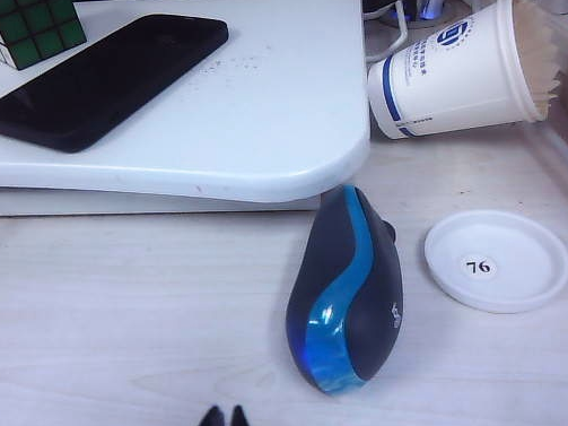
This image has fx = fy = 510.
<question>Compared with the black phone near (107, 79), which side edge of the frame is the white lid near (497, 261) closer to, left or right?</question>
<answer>right</answer>
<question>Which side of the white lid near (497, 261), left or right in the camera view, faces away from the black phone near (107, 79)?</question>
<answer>right</answer>
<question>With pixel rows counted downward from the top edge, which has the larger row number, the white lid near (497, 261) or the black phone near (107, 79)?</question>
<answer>the white lid</answer>
